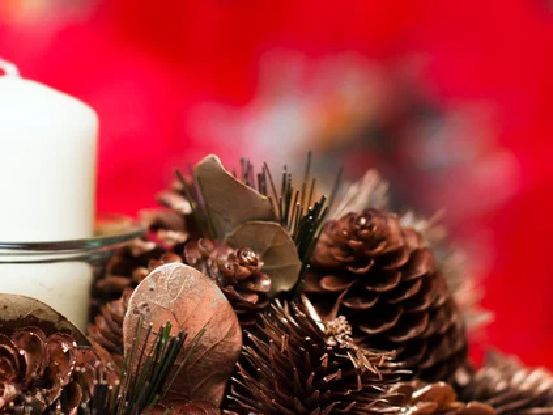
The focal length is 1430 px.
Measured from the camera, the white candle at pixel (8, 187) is 0.496 metres away.
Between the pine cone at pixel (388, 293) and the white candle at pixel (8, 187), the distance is 0.136 metres.
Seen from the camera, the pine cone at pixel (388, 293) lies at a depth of 0.493 metres.
